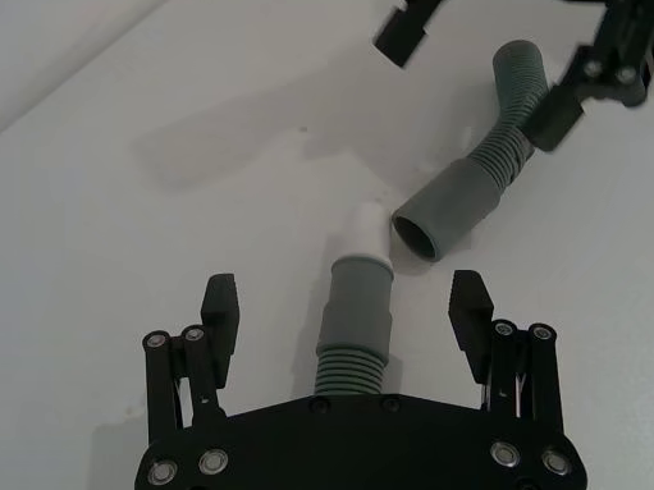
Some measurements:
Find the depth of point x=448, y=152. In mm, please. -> 275
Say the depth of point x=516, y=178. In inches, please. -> 10.0
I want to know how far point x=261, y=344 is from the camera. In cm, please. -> 23.0
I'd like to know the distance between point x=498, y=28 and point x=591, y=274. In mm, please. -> 190
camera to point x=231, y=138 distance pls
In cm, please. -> 29.6
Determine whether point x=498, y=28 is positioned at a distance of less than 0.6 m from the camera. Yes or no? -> yes
